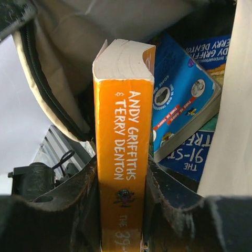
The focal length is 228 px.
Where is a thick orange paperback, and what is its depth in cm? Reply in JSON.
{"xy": [121, 121], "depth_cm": 8.6}
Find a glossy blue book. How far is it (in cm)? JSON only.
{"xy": [181, 100], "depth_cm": 29.6}
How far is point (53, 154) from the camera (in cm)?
66.2
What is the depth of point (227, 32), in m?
0.31
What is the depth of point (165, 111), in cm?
31.4
